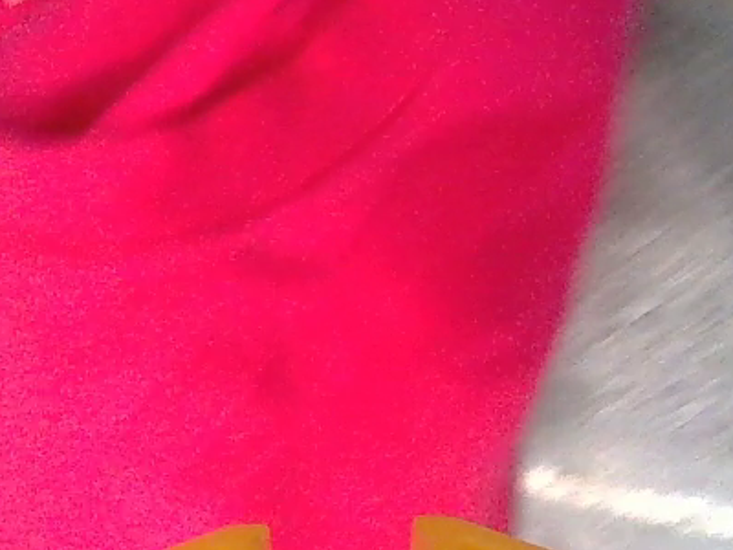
The segment joining the flat fabric located at (204, 264) and the spot at (697, 428) has a length of 0.101 metres.
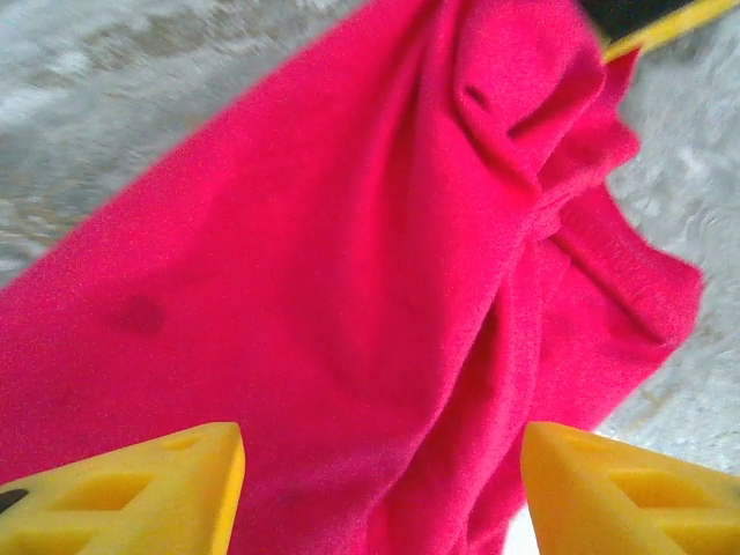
The segment joining the spot at (320, 522) and the spot at (665, 308) has a length of 0.164 metres.
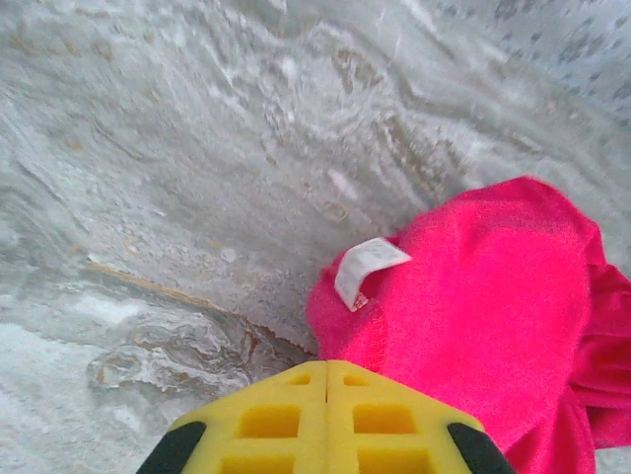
The segment joining the spot at (441, 46) and the small white tag located at (365, 267) has a length of 0.335 metres.
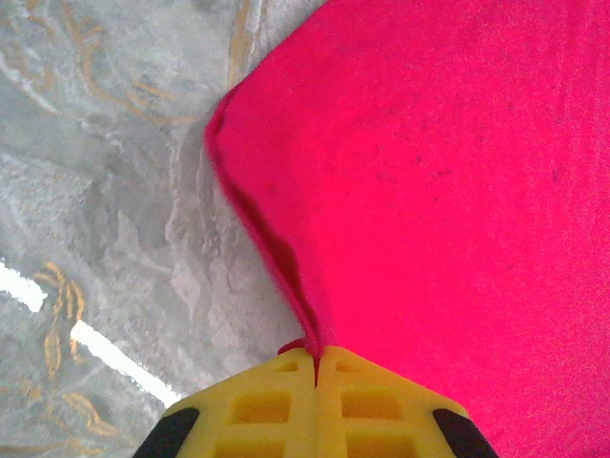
The segment joining the inside-out t-shirt located at (448, 181) and the spot at (277, 209) has a length of 0.120 metres.
